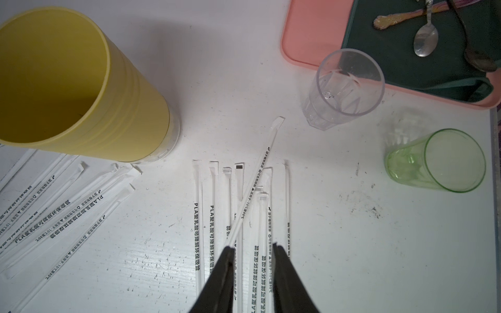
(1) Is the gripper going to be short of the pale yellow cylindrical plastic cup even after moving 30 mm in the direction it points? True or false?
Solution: true
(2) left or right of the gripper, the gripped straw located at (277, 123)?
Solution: right
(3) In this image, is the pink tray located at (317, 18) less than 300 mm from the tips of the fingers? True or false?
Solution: false
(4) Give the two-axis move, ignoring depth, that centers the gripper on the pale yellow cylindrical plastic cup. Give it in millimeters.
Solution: 131 to the left; 46 up
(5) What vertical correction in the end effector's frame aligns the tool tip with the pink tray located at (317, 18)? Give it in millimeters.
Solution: 153 up
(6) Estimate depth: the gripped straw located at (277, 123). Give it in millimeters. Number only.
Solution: 297
